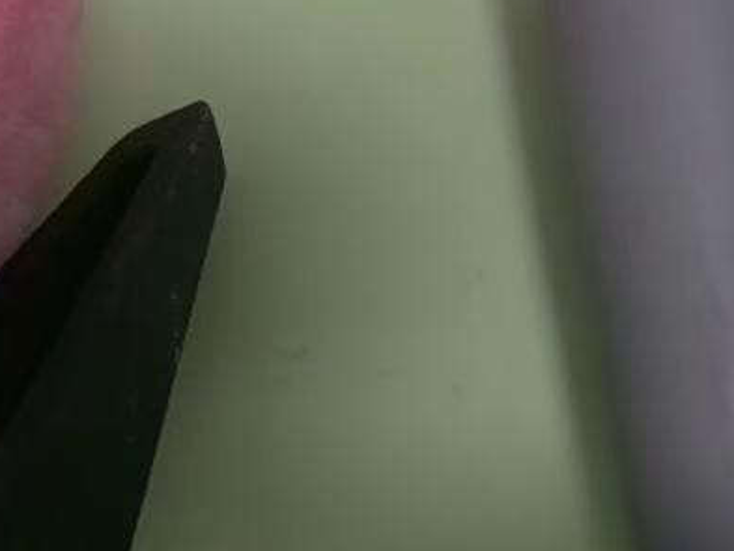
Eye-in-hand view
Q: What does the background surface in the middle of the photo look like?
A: It is a plain, pale green surface with a few faint marks.
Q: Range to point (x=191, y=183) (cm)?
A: Roughly 11.7 cm
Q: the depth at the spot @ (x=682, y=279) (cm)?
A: Roughly 11.3 cm
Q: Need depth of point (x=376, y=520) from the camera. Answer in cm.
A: Roughly 13.0 cm
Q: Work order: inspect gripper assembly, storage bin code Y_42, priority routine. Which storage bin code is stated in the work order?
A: The storage bin code stated in the work order is Y_42.
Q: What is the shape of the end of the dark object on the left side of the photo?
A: The dark object tapers to a blunt point.
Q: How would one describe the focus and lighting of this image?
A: The image is dim and rather blurry, with soft lighting.
